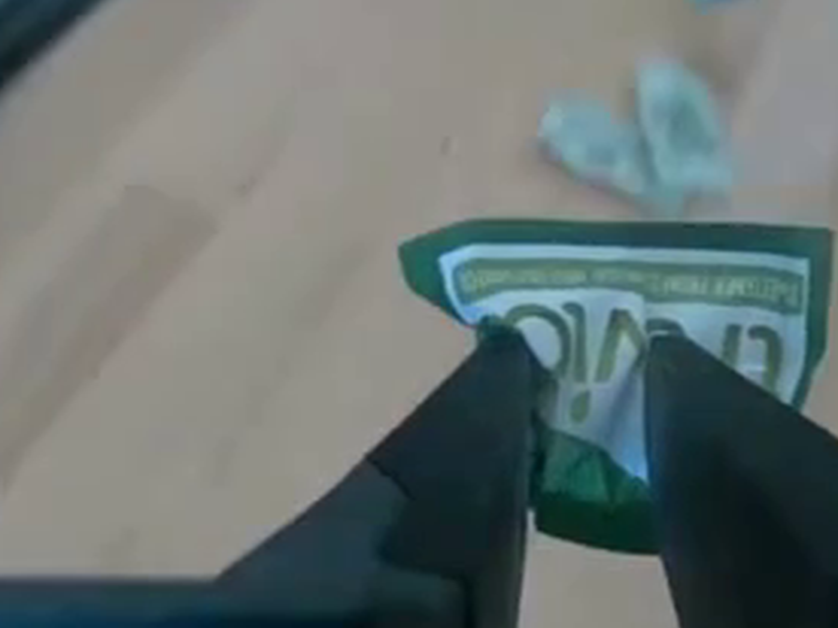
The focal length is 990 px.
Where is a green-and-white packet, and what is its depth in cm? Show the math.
Pixel: (599, 286)
Edge pixels: (616, 226), (616, 550)
Apparent size = 550 - 226 = 324 px
Physical size ≈ 3.4 cm
Distance from the camera = focal length × physical size / apparent size = 990 × 3.4 / 324 = 10.4 cm
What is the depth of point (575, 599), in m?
0.285
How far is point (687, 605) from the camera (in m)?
0.093
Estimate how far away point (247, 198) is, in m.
0.337
